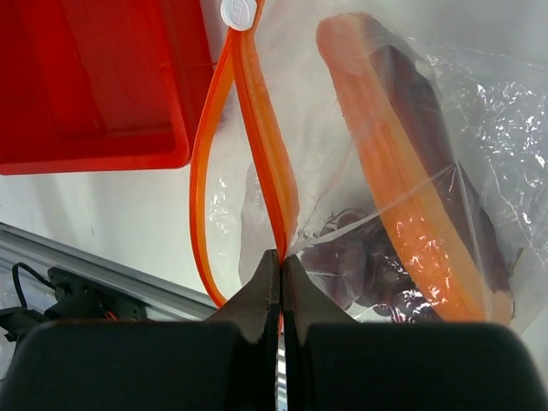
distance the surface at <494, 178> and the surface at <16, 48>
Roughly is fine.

49 cm

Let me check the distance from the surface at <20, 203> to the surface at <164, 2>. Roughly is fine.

47 cm

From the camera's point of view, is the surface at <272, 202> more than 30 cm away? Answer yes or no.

no

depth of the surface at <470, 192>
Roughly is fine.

26 cm

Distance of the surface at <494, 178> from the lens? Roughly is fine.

25 cm

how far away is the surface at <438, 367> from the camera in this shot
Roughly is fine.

3 cm

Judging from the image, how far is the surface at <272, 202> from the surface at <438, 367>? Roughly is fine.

10 cm

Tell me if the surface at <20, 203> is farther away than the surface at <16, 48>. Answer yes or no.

yes

